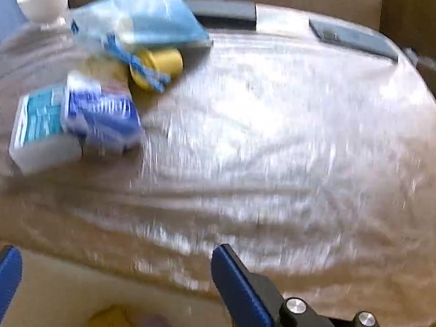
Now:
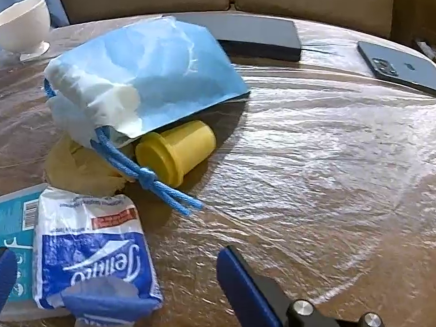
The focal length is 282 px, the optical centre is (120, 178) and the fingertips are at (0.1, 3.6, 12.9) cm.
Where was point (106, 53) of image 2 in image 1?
[114, 3]
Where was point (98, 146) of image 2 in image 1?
[108, 45]
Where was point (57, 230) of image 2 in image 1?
[79, 90]
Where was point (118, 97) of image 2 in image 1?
[121, 21]
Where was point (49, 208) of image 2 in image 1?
[74, 81]
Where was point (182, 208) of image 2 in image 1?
[159, 89]
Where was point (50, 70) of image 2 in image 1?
[78, 14]
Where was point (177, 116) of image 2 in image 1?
[157, 40]
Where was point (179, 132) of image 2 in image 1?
[159, 52]
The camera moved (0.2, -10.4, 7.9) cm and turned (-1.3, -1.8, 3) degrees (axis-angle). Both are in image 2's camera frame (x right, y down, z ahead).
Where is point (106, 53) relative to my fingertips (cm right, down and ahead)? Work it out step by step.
In image 1: (114, 3)
Lens distortion: too large to triangulate
Depth by eye ~ 16.7 cm
Right of the camera ~ -0.9 cm
Down from the camera ~ -8.0 cm
Offset = (right, down, depth) - fingertips = (-0.9, -8.0, 16.7) - (0.1, 3.6, 12.9) = (-1.0, -11.6, 3.8) cm
Between the fingers? no
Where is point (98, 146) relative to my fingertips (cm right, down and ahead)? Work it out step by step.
In image 1: (108, 45)
Lens distortion: too large to triangulate
Depth by eye ~ 14.6 cm
Right of the camera = (x - centre x) * depth / focal length = (98 - 120) * 14.6 / 282 = -1.1 cm
Down from the camera = (y - centre y) * depth / focal length = (146 - 178) * 14.6 / 282 = -1.7 cm
Offset = (right, down, depth) - fingertips = (-1.1, -1.7, 14.6) - (0.1, 3.6, 12.9) = (-1.2, -5.3, 1.7) cm
Between the fingers? no
